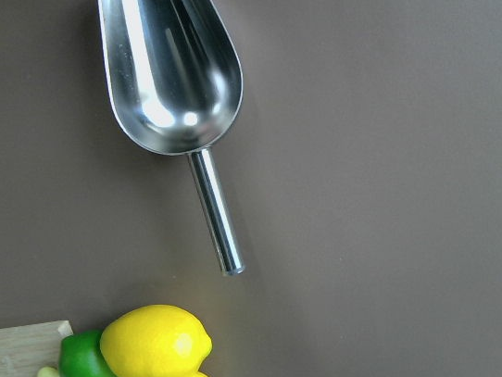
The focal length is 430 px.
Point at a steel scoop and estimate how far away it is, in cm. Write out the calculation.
Pixel: (170, 57)
Edge pixels: (120, 126), (238, 108)
Apparent size = √((238 - 120)² + (126 - 108)²) = 119 px
True size ≈ 8.6 cm
Depth = focal length · true size / apparent size = 430 · 8.6 / 119 = 31.1 cm
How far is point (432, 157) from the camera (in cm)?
34.5
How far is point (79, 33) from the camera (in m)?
0.335
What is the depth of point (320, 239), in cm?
36.8
